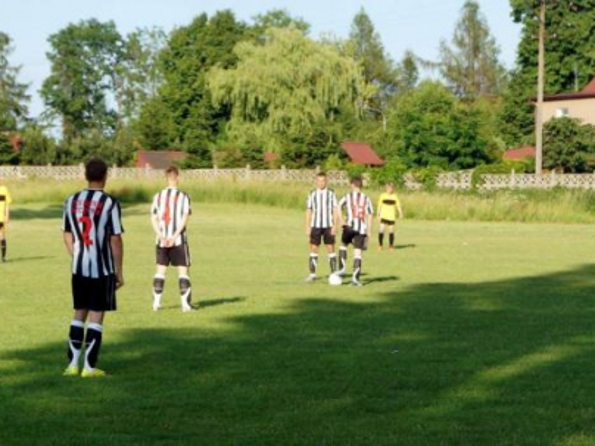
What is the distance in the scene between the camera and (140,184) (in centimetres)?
7094

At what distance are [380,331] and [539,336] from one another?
1.81 m

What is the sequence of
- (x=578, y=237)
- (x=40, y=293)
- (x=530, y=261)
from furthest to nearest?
(x=578, y=237), (x=530, y=261), (x=40, y=293)

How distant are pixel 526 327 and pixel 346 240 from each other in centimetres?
822

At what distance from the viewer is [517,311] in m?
19.0

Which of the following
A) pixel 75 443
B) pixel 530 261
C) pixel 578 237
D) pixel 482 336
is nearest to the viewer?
pixel 75 443

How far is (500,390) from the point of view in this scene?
1156 cm

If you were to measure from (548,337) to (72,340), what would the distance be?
5608 millimetres

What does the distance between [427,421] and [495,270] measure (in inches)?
719

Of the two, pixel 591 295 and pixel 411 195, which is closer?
pixel 591 295

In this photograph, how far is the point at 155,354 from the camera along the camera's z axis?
556 inches

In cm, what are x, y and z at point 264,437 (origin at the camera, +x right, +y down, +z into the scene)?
(-22, 143, 951)

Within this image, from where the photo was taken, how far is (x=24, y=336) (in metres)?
15.6

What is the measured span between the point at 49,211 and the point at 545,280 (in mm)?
40571

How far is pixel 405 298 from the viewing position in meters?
21.3

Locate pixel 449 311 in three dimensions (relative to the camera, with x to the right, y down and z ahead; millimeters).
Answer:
(2038, 1183, 18976)

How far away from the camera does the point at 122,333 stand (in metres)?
16.1

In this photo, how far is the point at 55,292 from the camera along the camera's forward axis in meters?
22.1

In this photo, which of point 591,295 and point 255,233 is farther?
point 255,233

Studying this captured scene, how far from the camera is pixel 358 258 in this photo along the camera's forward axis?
24.5 m

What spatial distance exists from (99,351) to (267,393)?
2799 mm

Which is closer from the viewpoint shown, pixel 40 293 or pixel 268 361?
pixel 268 361

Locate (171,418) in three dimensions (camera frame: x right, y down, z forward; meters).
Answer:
(-0.90, 1.40, 10.26)
